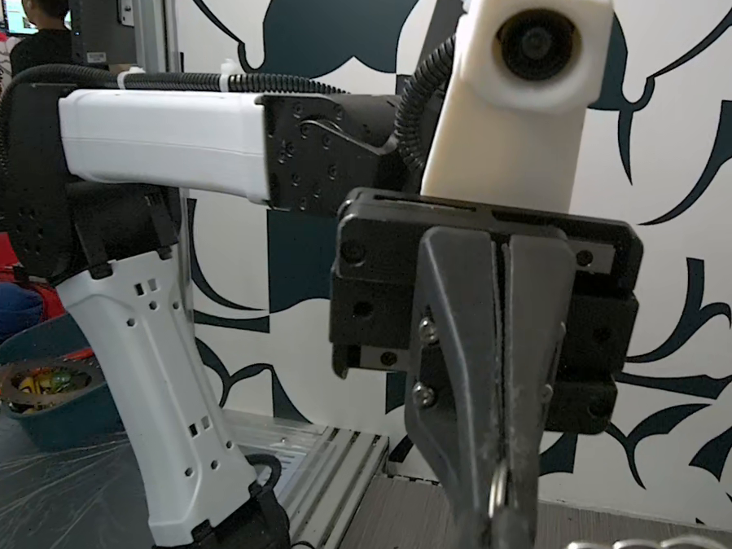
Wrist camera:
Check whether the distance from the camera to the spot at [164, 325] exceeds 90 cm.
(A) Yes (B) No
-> (B)
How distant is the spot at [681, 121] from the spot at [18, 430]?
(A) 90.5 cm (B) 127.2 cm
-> (A)
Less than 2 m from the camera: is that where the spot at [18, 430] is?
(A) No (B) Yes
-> (B)
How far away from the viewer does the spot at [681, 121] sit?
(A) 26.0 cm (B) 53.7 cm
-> (B)
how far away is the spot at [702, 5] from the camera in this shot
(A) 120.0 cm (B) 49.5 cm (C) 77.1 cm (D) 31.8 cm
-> (B)
